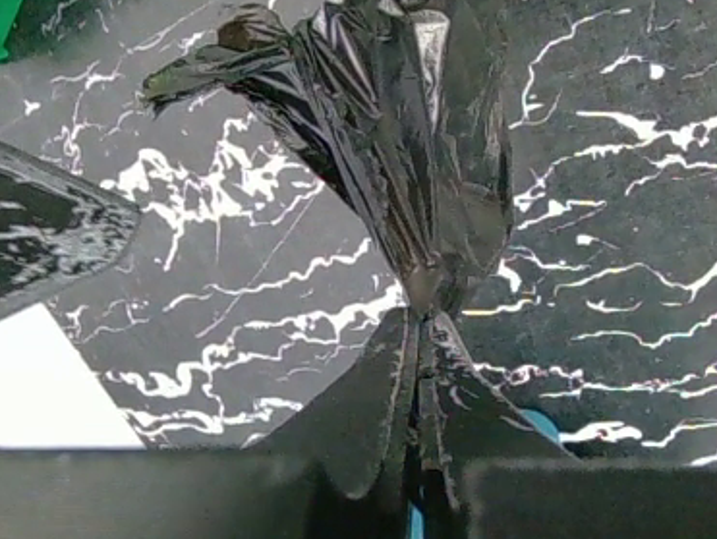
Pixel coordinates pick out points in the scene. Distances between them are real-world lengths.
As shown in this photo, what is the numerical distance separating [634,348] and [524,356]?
0.062 metres

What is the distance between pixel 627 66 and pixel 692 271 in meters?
0.103

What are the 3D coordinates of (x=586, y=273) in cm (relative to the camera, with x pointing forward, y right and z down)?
(36.9, 11.4, 0.2)

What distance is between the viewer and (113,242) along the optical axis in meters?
0.147

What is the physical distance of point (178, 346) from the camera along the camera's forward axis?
56.7 centimetres

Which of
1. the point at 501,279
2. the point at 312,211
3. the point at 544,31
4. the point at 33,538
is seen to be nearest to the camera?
the point at 33,538

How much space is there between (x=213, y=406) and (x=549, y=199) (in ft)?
1.093

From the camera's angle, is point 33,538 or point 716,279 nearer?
point 33,538

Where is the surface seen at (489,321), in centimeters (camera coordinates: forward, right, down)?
(41.4, 7.3, 2.9)

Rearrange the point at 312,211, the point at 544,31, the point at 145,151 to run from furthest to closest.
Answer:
the point at 145,151 → the point at 312,211 → the point at 544,31

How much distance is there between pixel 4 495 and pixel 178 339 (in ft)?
1.759

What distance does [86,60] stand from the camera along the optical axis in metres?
0.458

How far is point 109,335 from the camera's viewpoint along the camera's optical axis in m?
0.602

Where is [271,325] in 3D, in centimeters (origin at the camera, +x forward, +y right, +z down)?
(50.5, -5.6, 3.6)

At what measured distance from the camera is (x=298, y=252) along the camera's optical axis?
457 millimetres

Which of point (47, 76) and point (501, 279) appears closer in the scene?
point (501, 279)

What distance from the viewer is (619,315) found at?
373 mm

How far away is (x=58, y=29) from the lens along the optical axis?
0.455 m

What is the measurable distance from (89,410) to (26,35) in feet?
1.012

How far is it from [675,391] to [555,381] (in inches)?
2.55

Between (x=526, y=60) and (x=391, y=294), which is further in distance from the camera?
(x=391, y=294)

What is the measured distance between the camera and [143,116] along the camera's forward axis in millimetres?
459

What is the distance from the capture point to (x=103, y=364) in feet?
2.061
